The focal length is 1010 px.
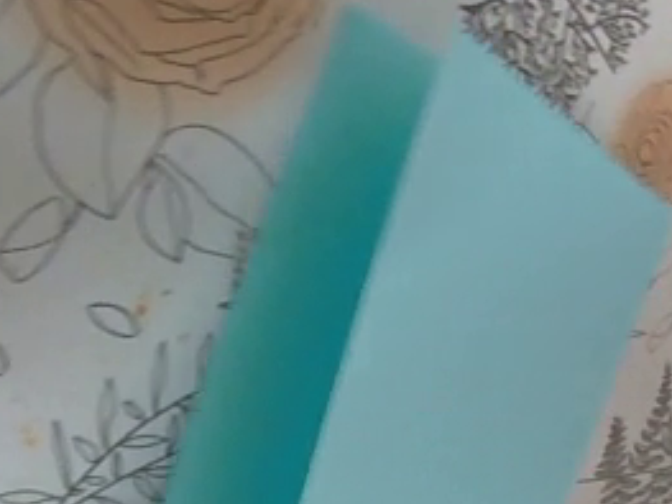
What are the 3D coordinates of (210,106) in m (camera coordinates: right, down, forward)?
(-0.015, -0.017, 0.127)

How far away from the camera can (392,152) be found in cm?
14.7

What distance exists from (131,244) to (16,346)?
1.8 cm

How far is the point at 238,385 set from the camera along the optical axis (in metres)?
0.142

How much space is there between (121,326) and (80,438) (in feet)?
0.050

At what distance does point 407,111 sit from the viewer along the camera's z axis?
147 mm

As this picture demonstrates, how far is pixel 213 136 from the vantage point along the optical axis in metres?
0.128

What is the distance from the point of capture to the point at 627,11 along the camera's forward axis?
0.171 meters

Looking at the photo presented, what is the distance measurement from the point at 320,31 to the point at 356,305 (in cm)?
4.1

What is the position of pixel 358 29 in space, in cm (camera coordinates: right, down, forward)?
(0.3, -2.9, 13.7)

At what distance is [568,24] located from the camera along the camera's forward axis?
163mm

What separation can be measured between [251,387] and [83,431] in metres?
0.025

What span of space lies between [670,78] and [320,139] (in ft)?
0.268

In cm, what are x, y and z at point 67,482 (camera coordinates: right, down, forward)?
(-3.3, 2.9, 13.0)

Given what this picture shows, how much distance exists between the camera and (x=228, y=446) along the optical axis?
5.69 inches

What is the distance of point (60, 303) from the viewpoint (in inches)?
4.81

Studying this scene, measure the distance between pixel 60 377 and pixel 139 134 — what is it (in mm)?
30

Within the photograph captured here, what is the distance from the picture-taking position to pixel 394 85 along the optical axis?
144mm
